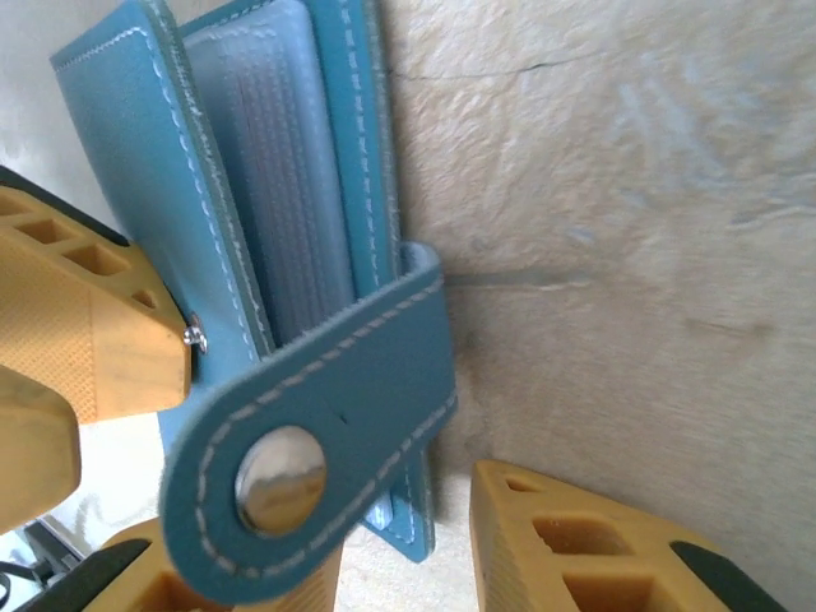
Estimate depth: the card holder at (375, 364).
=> 6.4 centimeters.
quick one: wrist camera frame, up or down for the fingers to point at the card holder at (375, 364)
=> Up.
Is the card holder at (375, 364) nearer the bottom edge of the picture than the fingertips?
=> No.
